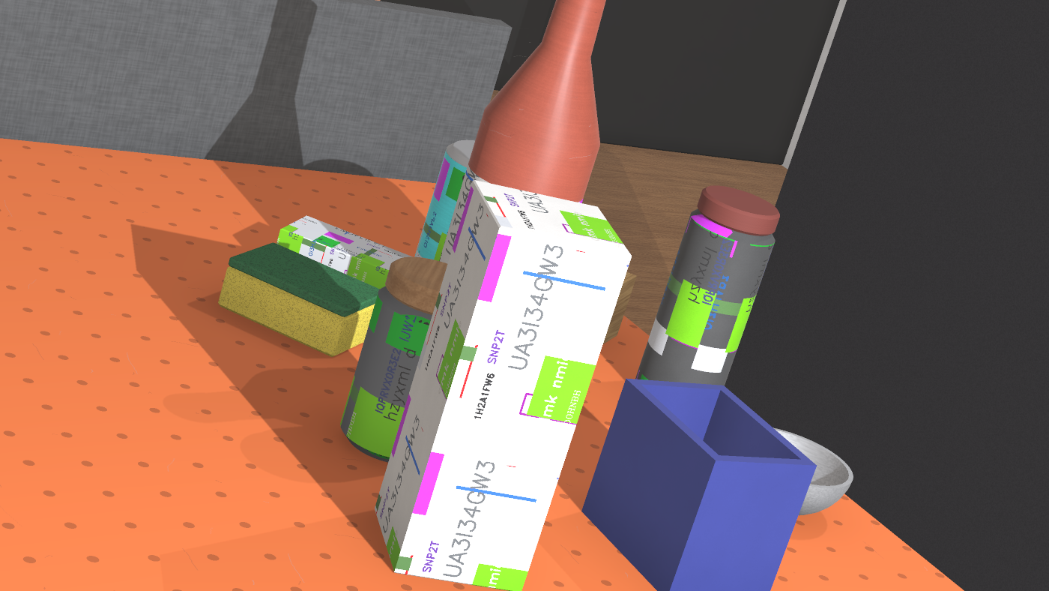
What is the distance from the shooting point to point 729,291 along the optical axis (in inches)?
57.16

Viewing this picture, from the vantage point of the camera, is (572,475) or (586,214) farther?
(572,475)

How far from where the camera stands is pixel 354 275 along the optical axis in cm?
148.1

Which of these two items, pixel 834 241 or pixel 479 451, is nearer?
pixel 479 451

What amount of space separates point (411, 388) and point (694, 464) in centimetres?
16.3

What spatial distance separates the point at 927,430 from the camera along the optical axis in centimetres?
187.0

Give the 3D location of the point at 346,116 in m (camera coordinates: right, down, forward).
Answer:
(-0.147, -0.147, 1.772)

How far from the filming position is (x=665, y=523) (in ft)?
3.978

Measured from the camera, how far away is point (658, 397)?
1.266 m

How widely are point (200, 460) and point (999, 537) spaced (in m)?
0.838

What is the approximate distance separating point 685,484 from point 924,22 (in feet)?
2.713

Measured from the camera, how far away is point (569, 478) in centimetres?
132.5

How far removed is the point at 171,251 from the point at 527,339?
0.461 metres

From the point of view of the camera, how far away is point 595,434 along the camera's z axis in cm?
140.5

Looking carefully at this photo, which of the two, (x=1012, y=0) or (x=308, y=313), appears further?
(x=1012, y=0)

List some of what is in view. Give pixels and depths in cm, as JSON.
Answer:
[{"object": "bin", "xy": [696, 490], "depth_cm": 119.1}, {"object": "box", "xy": [499, 386], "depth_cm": 111.1}]

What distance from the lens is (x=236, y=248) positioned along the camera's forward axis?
5.031ft

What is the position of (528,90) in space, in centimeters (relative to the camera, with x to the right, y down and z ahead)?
(0.3, -12.6, 131.7)
